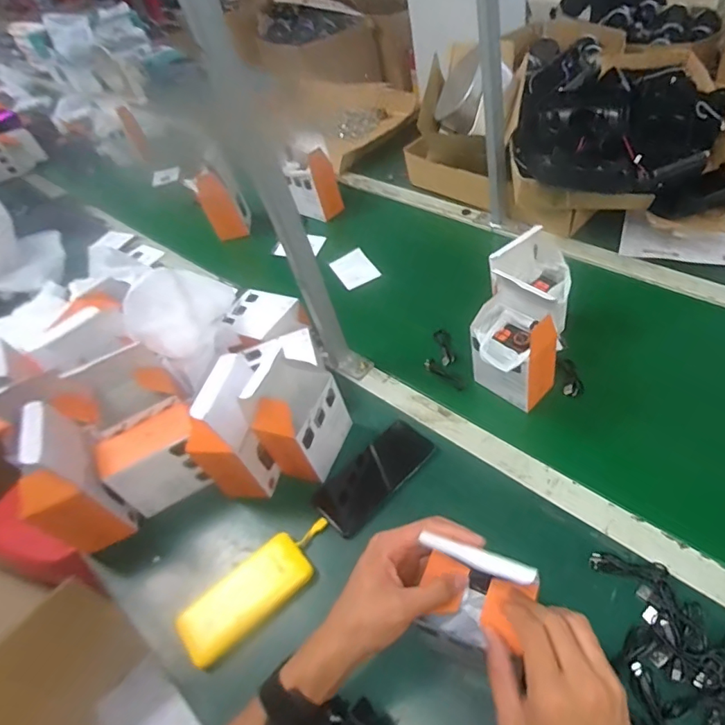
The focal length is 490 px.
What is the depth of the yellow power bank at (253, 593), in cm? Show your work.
Edge pixels: (185, 651), (302, 550)
Actual size ≈ 17.1 cm
Size in pixels = √((302 − 185)² + (651 − 550)²) = 155 px
Distance = focal length × actual size / size in pixels = 490 × 17.1 / 155 = 54.1 cm
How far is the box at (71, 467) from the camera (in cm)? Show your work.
Edge pixels: (23, 406), (102, 549)
Actual size ≈ 19.3 cm
Size in pixels = √((102 − 23)² + (549 − 406)²) = 163 px
Distance = focal length × actual size / size in pixels = 490 × 19.3 / 163 = 58.0 cm
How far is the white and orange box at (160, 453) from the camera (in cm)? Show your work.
Edge pixels: (99, 475), (190, 429)
Actual size ≈ 12.8 cm
Size in pixels = √((190 − 99)² + (475 − 429)²) = 102 px
Distance = focal length × actual size / size in pixels = 490 × 12.8 / 102 = 61.5 cm
